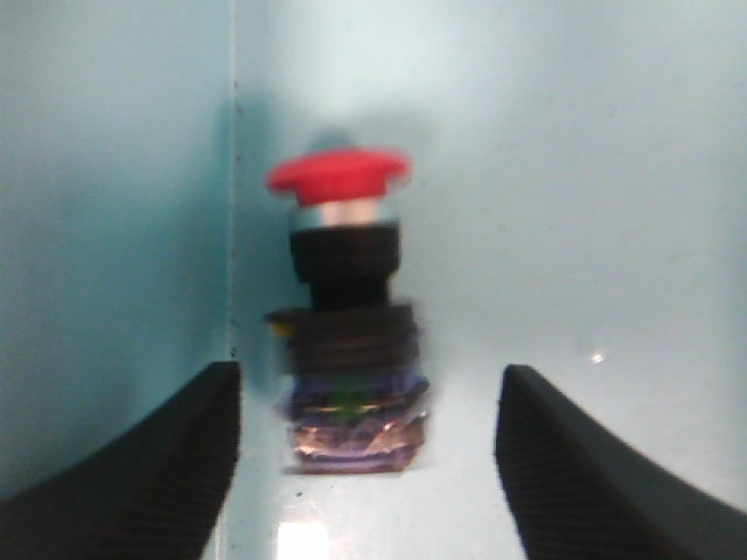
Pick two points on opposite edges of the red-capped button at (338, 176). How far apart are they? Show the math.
Real span ≈ 1.4 cm
Edge pixels: (335, 151), (341, 200)
Span in the image = √((341 − 335)² + (200 − 151)²) = 49 px
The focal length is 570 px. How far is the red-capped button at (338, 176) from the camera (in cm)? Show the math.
Depth = focal length × real span / span in the image = 570 × 1.4 / 49 = 16.3 cm
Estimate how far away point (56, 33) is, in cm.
9.9
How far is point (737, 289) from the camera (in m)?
0.191
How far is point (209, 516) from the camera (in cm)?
9.8
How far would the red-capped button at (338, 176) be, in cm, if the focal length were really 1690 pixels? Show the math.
Depth = focal length × real span / span in the image = 1690 × 1.4 / 49 = 48.3 cm
